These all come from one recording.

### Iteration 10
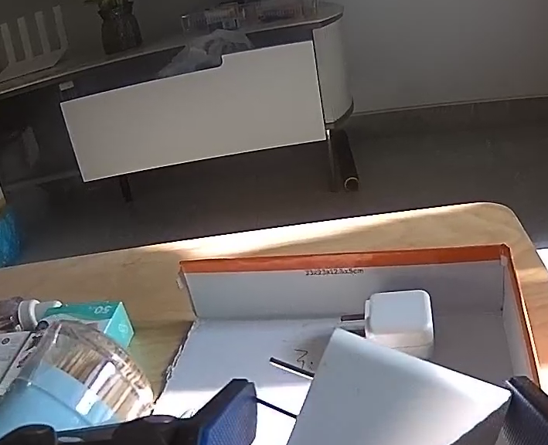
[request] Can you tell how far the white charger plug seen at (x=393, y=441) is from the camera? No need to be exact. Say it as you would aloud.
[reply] Eleven centimetres
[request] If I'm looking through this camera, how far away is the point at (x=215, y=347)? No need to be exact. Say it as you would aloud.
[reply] Thirty-eight centimetres

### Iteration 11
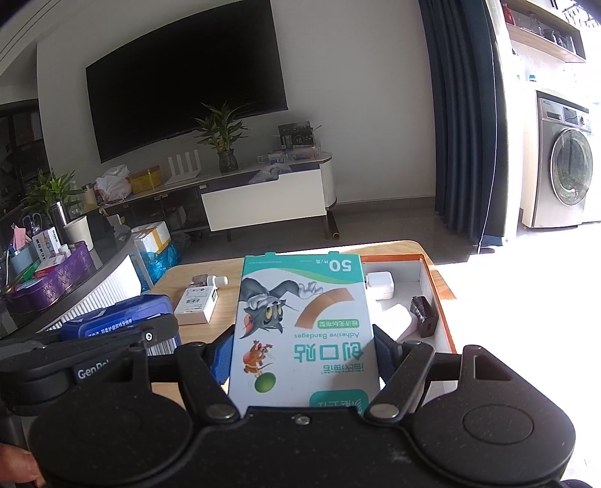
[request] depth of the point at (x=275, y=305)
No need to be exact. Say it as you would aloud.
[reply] Twelve centimetres
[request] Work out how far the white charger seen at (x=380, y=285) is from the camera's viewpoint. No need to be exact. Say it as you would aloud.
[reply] Thirty-nine centimetres
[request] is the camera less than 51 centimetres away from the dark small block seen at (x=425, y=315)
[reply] Yep
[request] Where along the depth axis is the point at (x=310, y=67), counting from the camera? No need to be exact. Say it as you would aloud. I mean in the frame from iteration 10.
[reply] One hundred twenty-one centimetres
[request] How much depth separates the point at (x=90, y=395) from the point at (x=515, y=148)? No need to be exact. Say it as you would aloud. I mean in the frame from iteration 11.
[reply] Ninety-two centimetres
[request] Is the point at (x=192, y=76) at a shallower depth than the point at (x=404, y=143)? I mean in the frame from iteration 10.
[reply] Yep
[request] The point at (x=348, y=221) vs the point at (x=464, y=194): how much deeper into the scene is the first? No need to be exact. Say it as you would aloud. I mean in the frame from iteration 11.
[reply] Forty-three centimetres
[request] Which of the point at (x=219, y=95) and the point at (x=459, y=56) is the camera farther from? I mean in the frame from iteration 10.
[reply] The point at (x=459, y=56)
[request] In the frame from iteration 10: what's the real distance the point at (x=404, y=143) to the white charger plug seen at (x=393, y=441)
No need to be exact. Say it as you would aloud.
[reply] One hundred fifty-five centimetres
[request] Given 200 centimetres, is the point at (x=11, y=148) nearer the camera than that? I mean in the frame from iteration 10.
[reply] Yep
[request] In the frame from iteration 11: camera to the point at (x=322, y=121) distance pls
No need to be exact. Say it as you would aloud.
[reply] One hundred forty-eight centimetres
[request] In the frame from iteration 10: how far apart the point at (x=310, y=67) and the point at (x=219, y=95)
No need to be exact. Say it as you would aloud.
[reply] Twenty-one centimetres
